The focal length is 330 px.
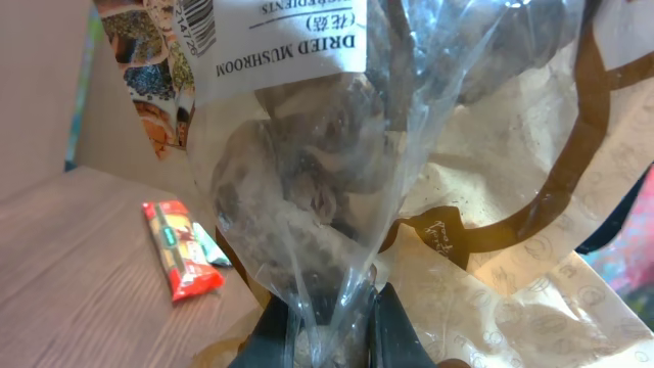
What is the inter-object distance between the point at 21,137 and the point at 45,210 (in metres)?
0.142

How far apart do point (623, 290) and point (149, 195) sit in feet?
5.075

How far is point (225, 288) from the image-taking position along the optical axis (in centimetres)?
62.8

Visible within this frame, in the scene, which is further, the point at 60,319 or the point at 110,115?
the point at 110,115

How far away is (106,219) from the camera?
68.5 centimetres

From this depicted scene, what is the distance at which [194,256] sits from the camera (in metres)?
0.615

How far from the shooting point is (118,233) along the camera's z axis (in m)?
0.659

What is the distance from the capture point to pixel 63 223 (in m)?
0.625

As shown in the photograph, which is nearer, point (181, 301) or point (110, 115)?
point (181, 301)

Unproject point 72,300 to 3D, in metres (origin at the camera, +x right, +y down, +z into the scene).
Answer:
(-0.379, 0.171, 0.486)

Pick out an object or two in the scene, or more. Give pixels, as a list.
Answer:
- bag (337, 153)
- barcode (194, 24)

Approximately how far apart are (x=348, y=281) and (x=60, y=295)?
600 mm

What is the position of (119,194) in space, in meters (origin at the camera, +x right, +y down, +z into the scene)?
(-0.498, 0.024, 0.786)

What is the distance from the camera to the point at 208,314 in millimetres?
560

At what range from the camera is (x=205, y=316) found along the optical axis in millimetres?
552

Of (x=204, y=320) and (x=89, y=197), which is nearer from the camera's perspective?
(x=204, y=320)

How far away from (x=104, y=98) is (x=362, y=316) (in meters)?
0.915

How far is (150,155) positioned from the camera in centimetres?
84.6
